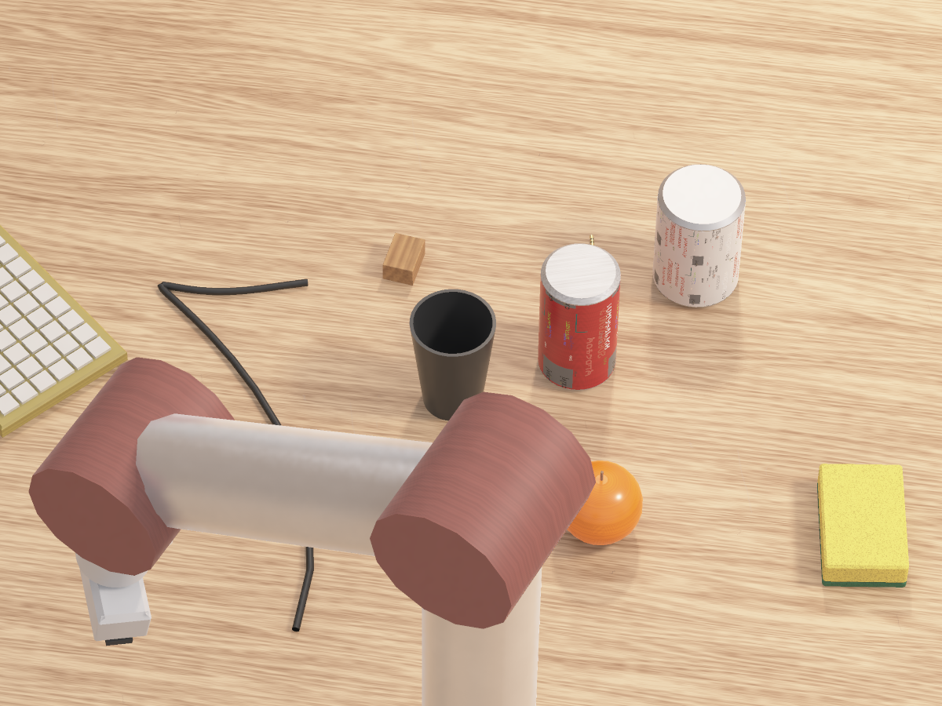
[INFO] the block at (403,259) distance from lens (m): 3.37
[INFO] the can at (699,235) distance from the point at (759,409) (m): 0.16
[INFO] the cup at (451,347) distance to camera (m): 3.29
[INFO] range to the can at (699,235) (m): 3.28
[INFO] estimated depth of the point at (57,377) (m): 3.29
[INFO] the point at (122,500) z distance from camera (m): 2.72
